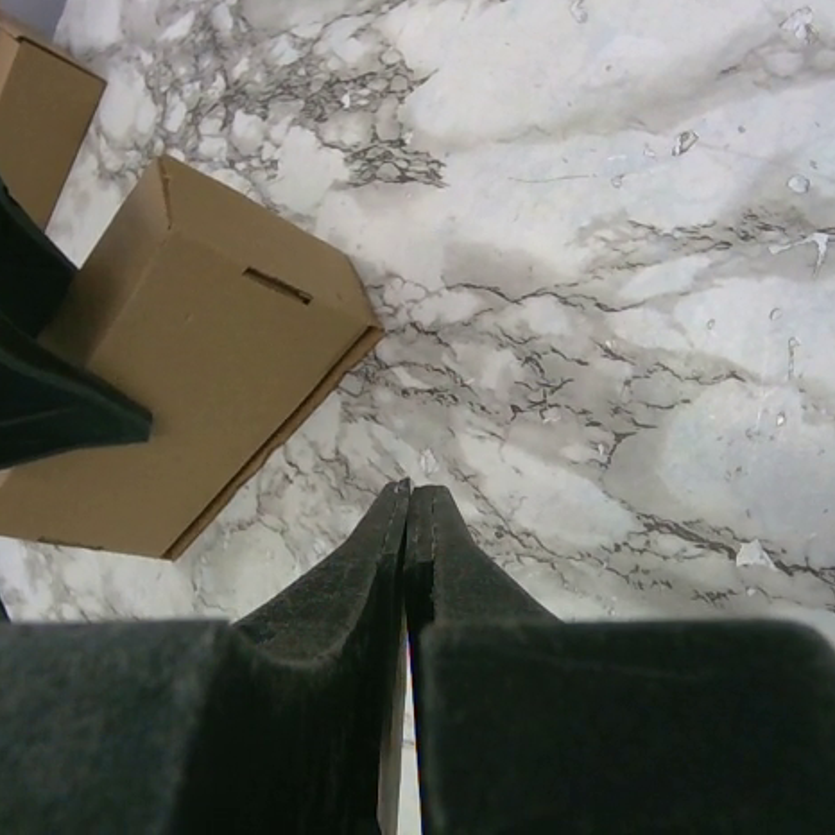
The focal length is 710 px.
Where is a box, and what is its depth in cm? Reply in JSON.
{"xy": [221, 316], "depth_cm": 26.6}
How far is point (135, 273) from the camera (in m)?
0.247
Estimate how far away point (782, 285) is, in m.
0.205
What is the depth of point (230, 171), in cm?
40.5
